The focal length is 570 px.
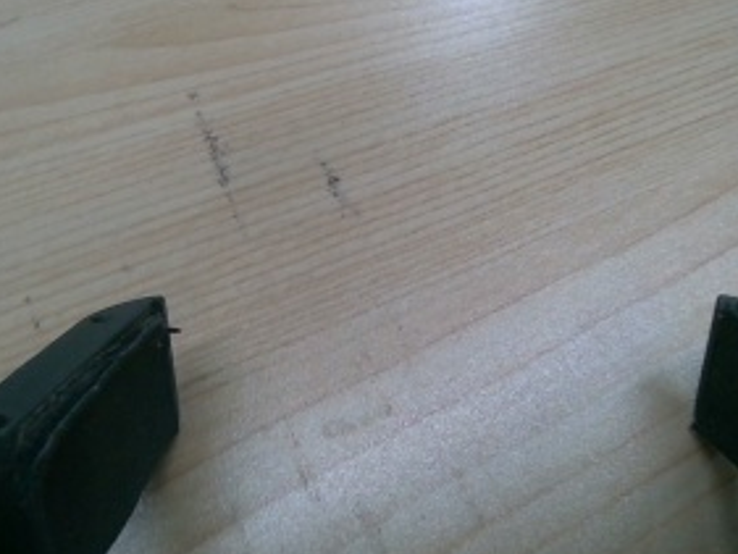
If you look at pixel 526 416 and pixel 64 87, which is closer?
pixel 526 416

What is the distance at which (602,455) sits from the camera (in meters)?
0.095

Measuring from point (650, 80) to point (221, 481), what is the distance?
128 millimetres

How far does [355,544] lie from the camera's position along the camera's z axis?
0.294 feet

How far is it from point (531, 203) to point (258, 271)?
58mm

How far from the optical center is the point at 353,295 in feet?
0.361

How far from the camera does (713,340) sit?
0.082 metres

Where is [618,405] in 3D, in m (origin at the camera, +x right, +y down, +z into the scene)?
(0.044, 0.023, 0.099)

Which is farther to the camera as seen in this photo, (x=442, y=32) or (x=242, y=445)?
(x=442, y=32)

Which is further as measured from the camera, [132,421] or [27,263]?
[27,263]

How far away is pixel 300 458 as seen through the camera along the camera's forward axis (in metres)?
0.096

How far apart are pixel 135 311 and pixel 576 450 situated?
74 mm

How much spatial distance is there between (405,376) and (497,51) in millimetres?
86

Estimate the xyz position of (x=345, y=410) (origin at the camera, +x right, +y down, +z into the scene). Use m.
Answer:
(-0.004, 0.024, 0.100)

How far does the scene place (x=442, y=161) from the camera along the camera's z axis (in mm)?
124

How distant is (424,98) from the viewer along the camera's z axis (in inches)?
5.25

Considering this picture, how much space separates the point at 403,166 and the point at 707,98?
0.073 m

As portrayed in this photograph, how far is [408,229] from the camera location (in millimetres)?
116

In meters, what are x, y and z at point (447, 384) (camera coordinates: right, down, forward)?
(0.014, 0.019, 0.101)

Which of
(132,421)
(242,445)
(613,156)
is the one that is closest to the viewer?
(132,421)

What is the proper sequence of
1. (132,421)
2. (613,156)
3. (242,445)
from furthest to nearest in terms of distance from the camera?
(613,156), (242,445), (132,421)

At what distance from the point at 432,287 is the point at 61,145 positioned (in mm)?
90

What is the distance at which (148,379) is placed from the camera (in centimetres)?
7.8
